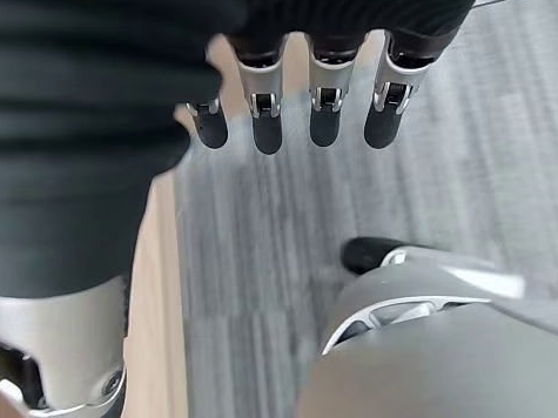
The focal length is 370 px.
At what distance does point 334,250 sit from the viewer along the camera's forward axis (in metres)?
0.65

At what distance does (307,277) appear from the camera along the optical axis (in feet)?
2.14

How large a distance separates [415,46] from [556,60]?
72.1cm

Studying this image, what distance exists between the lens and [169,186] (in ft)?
2.34

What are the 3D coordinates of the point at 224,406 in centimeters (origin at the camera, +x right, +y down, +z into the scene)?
(-9.5, 34.6, 62.7)

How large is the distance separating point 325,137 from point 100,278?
0.501ft

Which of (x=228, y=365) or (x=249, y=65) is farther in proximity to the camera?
(x=228, y=365)

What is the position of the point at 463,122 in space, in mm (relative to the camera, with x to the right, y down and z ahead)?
(311, -146, 668)

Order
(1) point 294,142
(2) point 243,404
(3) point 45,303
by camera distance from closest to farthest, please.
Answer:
(3) point 45,303, (2) point 243,404, (1) point 294,142

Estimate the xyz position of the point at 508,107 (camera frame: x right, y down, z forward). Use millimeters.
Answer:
(380, -168, 663)

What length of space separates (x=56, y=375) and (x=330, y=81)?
0.453 feet

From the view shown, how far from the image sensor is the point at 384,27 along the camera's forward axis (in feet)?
0.29

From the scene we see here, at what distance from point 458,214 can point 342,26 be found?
619mm

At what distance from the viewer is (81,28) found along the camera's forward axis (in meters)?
0.04

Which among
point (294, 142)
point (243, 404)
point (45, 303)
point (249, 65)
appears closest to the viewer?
point (45, 303)

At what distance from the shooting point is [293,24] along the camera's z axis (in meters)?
0.08

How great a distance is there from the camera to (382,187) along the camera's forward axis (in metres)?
0.66

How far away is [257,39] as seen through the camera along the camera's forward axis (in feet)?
0.32

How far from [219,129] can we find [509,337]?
15.3 centimetres

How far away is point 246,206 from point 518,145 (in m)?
0.47

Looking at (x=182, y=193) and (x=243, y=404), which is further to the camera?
(x=182, y=193)

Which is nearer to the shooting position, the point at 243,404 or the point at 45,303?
the point at 45,303

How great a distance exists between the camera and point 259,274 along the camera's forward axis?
26.32 inches
